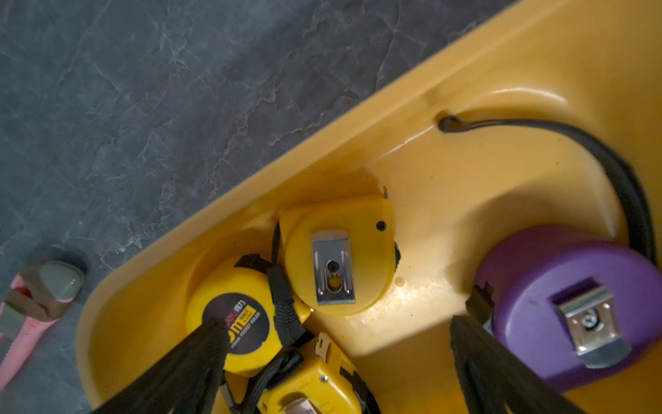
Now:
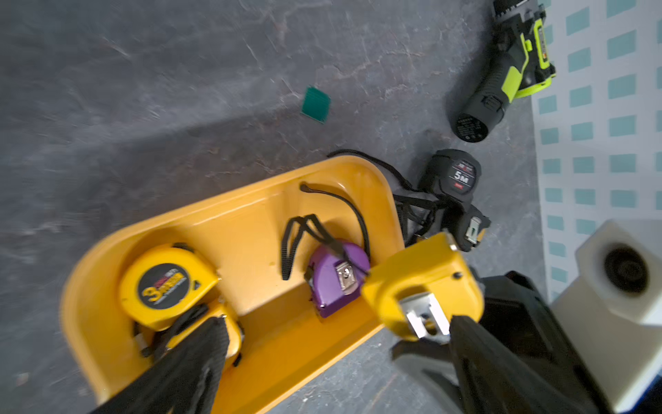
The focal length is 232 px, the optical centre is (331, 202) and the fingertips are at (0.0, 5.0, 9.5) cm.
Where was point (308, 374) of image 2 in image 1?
out of view
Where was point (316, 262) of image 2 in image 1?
[497, 287]
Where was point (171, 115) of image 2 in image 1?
[199, 55]
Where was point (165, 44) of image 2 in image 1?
out of view
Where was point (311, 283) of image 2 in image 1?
[488, 328]
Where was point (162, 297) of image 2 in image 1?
[237, 339]
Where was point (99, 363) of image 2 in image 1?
out of view
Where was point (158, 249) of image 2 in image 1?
[217, 271]
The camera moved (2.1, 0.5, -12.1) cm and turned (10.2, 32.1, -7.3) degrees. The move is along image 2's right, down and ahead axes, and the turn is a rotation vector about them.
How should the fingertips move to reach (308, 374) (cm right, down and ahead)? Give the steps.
In image 1: out of view, so can't triangulate
Estimated depth ≈ 21.0 cm
Right of the camera ≈ -2.1 cm
Down from the camera ≈ 14.6 cm
From the fingertips = (right, down, depth) - fingertips = (-2.1, 14.6, 21.0) - (0.0, 5.0, 9.5) = (-2.1, 9.6, 11.5) cm
If I closed now, would that point be between the fingertips? no
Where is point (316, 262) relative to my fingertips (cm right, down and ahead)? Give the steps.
In image 1: (497, 287)
Lens distortion: small
With the camera's turn undone = (497, 287) rotated by (-10.2, -32.1, 7.3) degrees = (339, 328)
Shift in y = 328 - 262 = 66 px
Pixels from centre = 328 - 202 = 126 px
Depth = (focal length × move down - pixels from centre × move ahead) / shift = (232 × 0.5 - 126 × (-12.1)) / 66 = (116 - (-1524.6)) / 66 = 1640.6 / 66 = 24.9 cm
Right of the camera ≈ -1.7 cm
Down from the camera ≈ 6.0 cm
From the fingertips = (right, down, depth) - fingertips = (-1.7, 6.0, 24.9) - (0.0, 5.0, 9.5) = (-1.7, 1.0, 15.4) cm
If I closed now, would that point be between the fingertips? no
